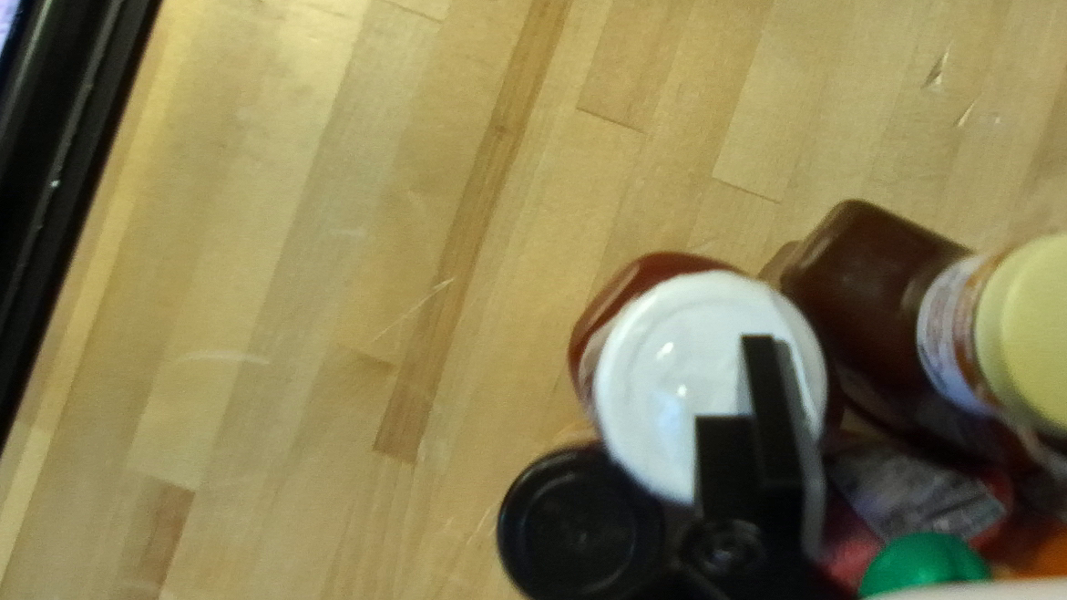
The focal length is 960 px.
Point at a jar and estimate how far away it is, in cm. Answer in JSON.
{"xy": [655, 356], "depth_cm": 21.1}
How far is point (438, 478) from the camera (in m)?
0.358
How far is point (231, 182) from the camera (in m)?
0.354
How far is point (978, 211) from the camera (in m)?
0.361
